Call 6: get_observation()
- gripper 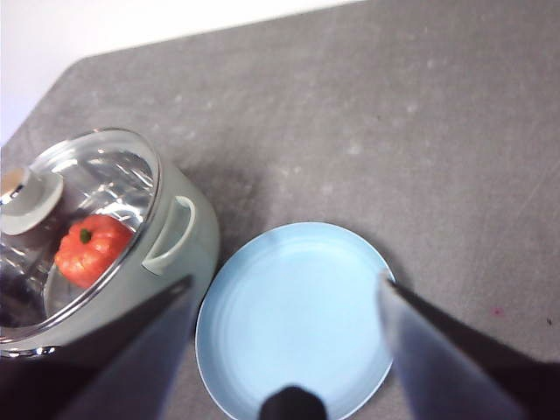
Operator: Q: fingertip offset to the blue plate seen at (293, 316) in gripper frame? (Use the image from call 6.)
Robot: right: 0.7 cm / down: 16.9 cm / forward: 21.1 cm
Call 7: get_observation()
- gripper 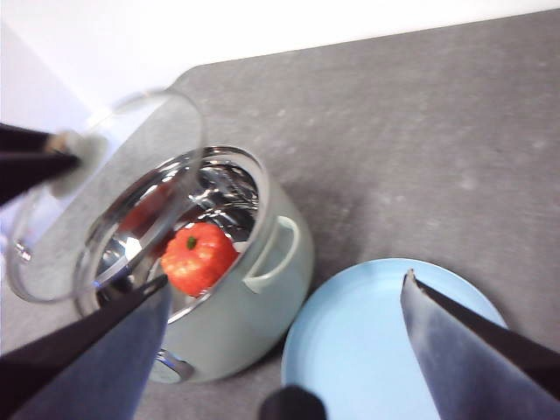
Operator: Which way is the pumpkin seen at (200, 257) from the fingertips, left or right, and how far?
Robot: left: 8.9 cm
